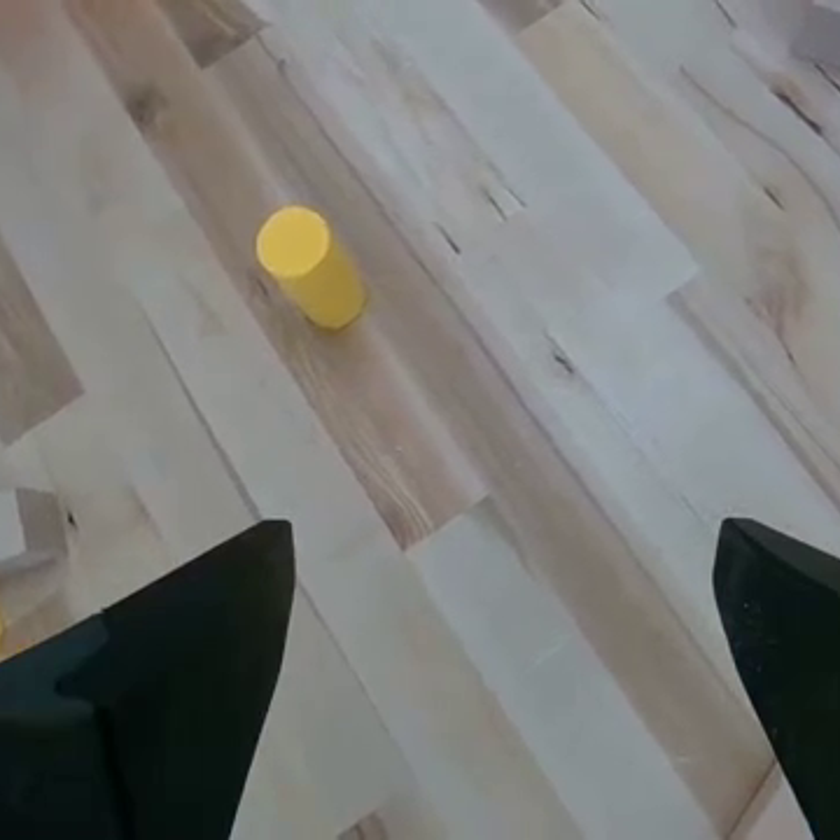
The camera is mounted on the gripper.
Please find the distance between the yellow cylinder near 299,253 and the gripper's fingertips. Reply in plain English.
20.9cm from the fingertips.
